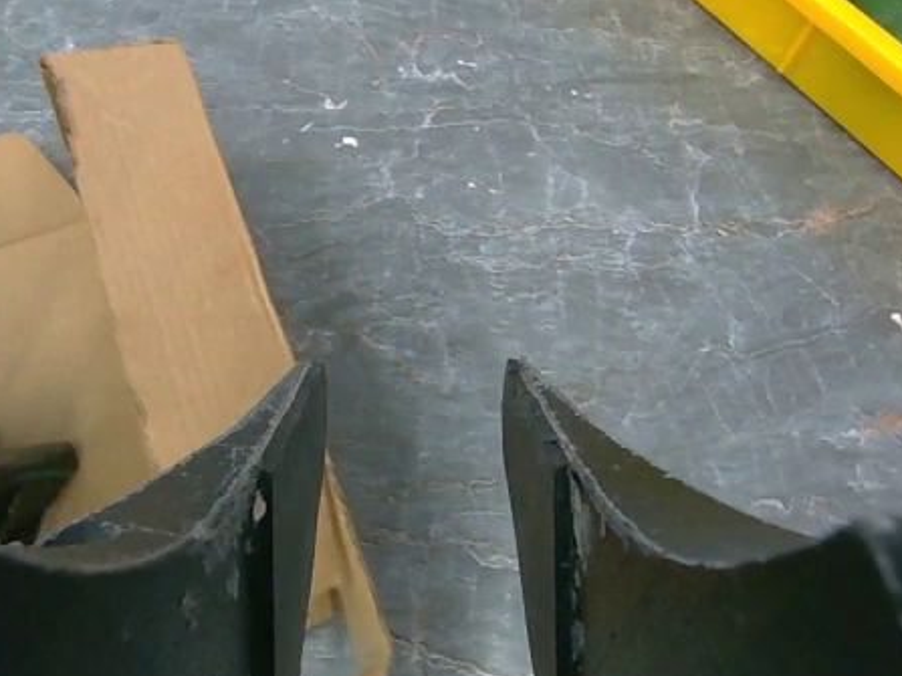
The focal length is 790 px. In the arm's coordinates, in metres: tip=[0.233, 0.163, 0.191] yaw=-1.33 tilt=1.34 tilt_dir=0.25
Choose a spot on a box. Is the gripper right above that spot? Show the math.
Box: at (138, 321)
Spot straight below the gripper: (421, 537)
Error right in the picture ≈ -0.086 m
Error up in the picture ≈ 0.049 m
Picture right, in the arm's axes = (cos(yaw), sin(yaw)) = (cos(-1.33), sin(-1.33)) = (0.238, -0.971)
Picture up, in the arm's axes = (-sin(yaw), cos(yaw)) = (0.971, 0.238)
Move = error right × picture right + error up × picture up = -0.086 × (0.238, -0.971) + 0.049 × (0.971, 0.238) = (0.027, 0.095) m
New position = tip + move = (0.233, 0.163) + (0.027, 0.095) = (0.260, 0.258) m
Distance to move = √(0.027² + 0.095²) = 0.099 m
Lined up (within 0.02 m)? 0.099 ≥ 0.02, so no
